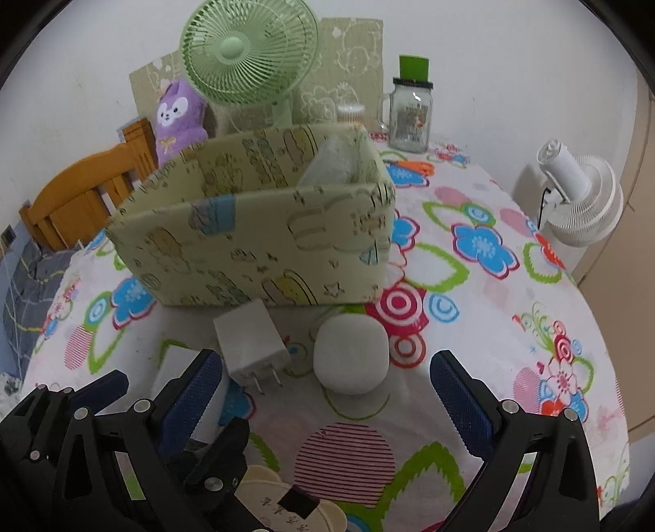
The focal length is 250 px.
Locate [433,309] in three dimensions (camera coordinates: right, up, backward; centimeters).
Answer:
(8.4, -2.3, -18.4)

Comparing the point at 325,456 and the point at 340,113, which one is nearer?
the point at 325,456

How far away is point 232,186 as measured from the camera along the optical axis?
0.261 metres

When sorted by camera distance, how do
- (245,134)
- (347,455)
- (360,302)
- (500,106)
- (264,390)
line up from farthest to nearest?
1. (500,106)
2. (245,134)
3. (360,302)
4. (264,390)
5. (347,455)

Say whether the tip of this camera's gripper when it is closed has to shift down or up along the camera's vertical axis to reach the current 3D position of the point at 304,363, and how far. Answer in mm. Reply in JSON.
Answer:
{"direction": "down", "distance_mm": 20}

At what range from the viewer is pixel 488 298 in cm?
18.5

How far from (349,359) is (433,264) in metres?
0.126

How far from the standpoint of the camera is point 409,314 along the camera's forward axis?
0.184 meters

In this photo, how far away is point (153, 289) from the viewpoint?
175 millimetres

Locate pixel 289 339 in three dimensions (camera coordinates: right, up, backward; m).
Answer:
(-0.026, -0.042, -0.177)

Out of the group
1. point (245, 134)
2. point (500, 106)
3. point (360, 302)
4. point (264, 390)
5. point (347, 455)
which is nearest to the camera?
point (347, 455)

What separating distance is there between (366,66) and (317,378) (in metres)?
0.573

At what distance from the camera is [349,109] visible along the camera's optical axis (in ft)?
1.319

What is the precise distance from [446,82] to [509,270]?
489mm

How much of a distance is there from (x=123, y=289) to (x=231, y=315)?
17.6 cm

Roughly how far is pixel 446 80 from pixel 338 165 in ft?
1.608

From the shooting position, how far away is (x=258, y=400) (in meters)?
0.147

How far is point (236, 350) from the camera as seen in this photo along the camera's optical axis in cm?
14.7

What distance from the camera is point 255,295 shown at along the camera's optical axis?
17.6cm

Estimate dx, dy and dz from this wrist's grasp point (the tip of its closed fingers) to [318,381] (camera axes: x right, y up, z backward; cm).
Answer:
(-0.6, -2.9, -2.5)

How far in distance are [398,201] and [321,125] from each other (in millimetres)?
131

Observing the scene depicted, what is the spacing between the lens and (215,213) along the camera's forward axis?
0.398 ft

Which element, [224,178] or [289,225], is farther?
[224,178]

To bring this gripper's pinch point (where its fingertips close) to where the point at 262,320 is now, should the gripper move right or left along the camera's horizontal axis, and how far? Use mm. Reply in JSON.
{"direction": "left", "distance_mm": 43}

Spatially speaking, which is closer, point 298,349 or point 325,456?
point 325,456

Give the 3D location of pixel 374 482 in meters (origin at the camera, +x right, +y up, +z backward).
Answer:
(0.028, -0.116, -0.108)

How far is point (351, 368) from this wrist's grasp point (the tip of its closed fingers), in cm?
2.5
